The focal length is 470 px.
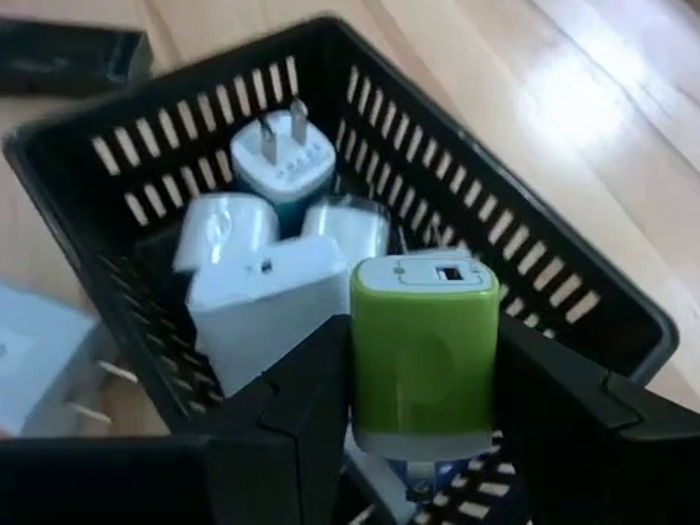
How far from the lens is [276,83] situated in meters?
0.17

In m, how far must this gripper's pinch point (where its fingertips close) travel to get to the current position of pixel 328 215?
0.06

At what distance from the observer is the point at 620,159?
0.730 ft

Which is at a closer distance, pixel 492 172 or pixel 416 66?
pixel 492 172

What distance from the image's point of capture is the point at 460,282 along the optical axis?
0.09m

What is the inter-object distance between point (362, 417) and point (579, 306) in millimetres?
83

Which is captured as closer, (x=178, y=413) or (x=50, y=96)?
(x=178, y=413)

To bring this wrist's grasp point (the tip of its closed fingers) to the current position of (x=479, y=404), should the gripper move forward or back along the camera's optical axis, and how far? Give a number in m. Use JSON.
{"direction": "back", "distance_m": 0.020}

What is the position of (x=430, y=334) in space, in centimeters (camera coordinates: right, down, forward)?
(1.5, 1.3, 8.6)

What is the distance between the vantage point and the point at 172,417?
9.8 cm

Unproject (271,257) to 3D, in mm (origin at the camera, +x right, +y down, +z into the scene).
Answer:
(-20, -1, 126)

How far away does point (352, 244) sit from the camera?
0.14m

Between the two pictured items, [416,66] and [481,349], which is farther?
[416,66]

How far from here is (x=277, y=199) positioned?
6.15 inches

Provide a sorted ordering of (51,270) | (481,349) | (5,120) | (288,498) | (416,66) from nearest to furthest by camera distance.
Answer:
(288,498) → (481,349) → (51,270) → (5,120) → (416,66)

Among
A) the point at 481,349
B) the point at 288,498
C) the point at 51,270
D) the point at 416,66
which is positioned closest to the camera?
the point at 288,498

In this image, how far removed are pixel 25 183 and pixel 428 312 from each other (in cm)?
10.8

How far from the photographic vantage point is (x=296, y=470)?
0.06 meters

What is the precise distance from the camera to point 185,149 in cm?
16.6

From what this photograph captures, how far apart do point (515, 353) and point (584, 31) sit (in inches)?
10.62

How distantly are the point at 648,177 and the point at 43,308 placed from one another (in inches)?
9.85

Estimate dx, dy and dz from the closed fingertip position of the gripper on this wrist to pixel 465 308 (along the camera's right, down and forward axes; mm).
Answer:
(2, -10, -23)

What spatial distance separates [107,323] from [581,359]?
3.80 inches

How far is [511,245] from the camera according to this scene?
148mm

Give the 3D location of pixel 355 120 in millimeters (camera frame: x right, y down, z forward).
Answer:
(2, -54, 179)

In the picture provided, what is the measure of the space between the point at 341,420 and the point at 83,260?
0.07m

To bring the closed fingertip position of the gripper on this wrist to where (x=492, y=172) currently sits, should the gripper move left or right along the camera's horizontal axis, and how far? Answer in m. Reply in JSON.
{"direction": "right", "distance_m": 0.024}
